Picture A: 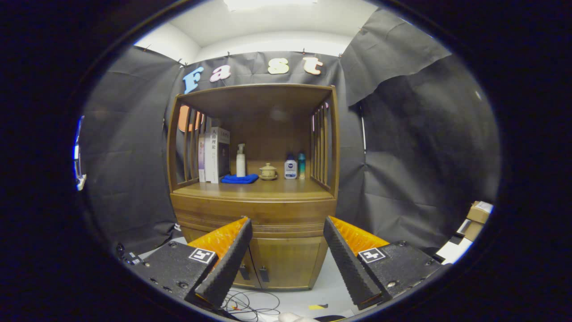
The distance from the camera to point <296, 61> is 103.8 cm.
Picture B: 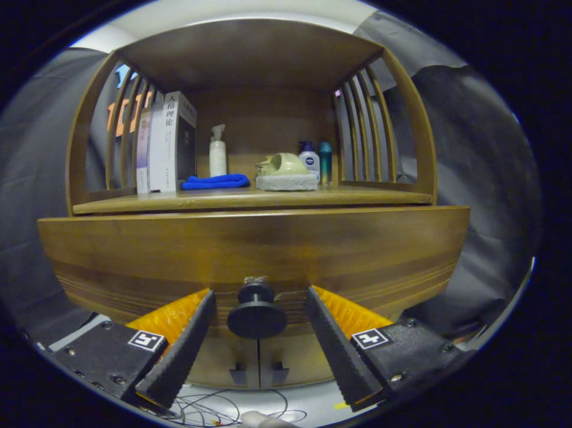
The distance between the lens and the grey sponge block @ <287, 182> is 23.0 cm.
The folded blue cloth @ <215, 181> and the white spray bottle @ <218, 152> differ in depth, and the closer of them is the folded blue cloth.
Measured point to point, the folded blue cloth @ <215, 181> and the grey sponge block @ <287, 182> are 20.6 cm apart.
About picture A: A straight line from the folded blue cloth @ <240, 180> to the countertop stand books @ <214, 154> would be 17.1 cm long.
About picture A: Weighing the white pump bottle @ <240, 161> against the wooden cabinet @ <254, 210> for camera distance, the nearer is the wooden cabinet.
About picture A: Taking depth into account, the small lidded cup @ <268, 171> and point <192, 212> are 39.3 cm apart.
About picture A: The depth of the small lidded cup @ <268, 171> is 66.0 cm.
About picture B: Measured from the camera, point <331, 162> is 54.6 cm away.
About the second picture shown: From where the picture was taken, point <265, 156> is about 52.4 cm away.
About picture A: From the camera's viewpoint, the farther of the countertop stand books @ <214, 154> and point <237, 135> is point <237, 135>.
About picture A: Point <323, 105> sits 49.6 cm from the camera.
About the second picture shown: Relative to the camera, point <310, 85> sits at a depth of 46.9 cm.
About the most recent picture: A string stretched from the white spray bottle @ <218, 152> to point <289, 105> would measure 28.4 cm.
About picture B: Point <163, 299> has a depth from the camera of 12.8 cm.
